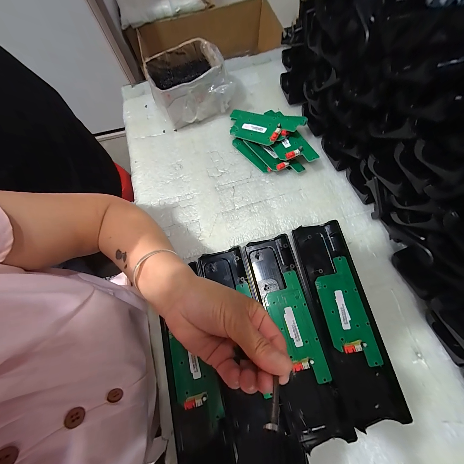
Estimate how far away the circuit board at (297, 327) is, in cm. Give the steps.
Opposite edges: (284, 273), (321, 384)
True size ≈ 15.8 cm
Apparent size = √((321 − 284)² + (384 − 273)²) = 117 px
Focal length ≈ 200 px
Distance from the camera = focal length × true size ÷ apparent size = 200 × 15.8 ÷ 117 = 27.0 cm
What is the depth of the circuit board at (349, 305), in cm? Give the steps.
Opposite edges: (333, 257), (372, 367)
True size ≈ 15.8 cm
Apparent size = √((372 − 333)² + (367 − 257)²) = 117 px
Distance from the camera = focal length × true size ÷ apparent size = 200 × 15.8 ÷ 117 = 27.0 cm
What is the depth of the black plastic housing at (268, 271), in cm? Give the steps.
Opposite edges: (255, 241), (323, 441)
True size ≈ 28.5 cm
Apparent size = √((323 − 255)² + (441 − 241)²) = 211 px
Distance from the camera = focal length × true size ÷ apparent size = 200 × 28.5 ÷ 211 = 27.0 cm
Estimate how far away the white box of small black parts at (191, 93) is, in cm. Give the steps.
Opposite edges: (175, 46), (206, 118)
True size ≈ 14.7 cm
Apparent size = √((206 − 175)² + (118 − 46)²) = 78 px
Distance from the camera = focal length × true size ÷ apparent size = 200 × 14.7 ÷ 78 = 37.7 cm
